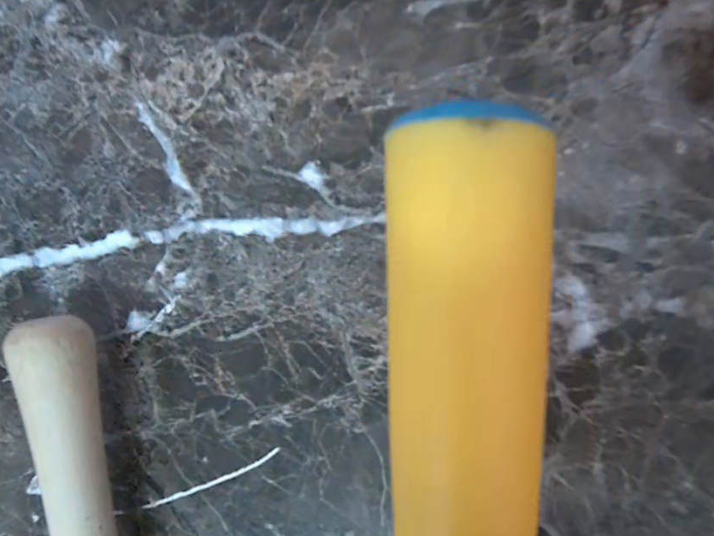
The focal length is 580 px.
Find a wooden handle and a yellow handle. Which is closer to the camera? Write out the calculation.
Wooden handle: pixel (45, 348), depth ≈ 16.1 cm
Yellow handle: pixel (468, 169), depth ≈ 7.8 cm
Depths: 7.8 < 16.1
Answer: yellow handle
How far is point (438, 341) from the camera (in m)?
0.08
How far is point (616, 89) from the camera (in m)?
0.16
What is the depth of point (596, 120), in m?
0.16
